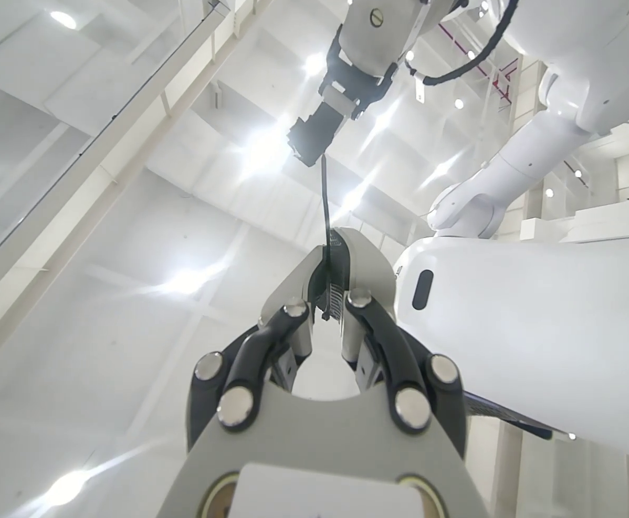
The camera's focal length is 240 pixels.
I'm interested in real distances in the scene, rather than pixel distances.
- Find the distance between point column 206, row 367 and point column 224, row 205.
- 5.49 meters
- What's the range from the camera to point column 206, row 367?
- 0.08 meters
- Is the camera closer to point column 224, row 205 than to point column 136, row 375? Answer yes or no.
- no
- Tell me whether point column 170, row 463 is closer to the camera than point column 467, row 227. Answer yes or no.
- no
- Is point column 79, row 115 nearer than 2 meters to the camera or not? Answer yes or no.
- no
